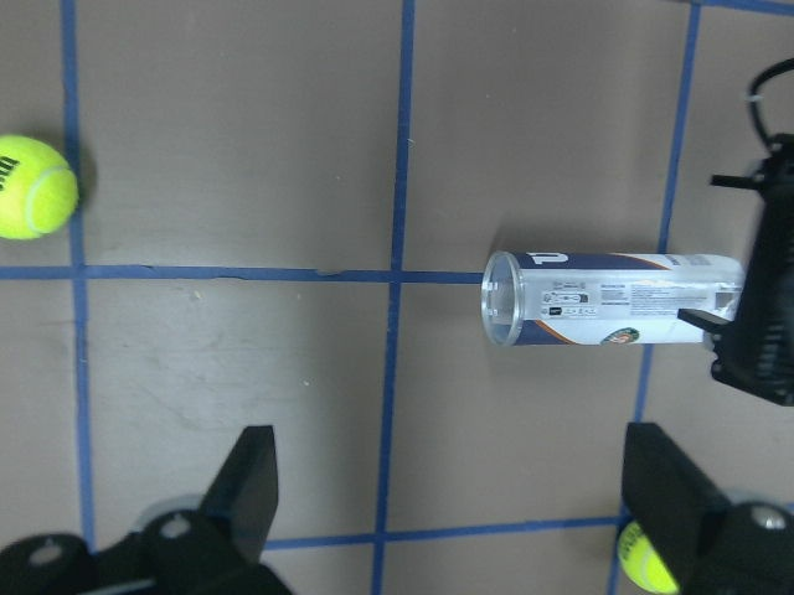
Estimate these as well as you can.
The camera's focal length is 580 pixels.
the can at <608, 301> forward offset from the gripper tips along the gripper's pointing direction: 281 millimeters.
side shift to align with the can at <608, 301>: Right by 133 millimeters.
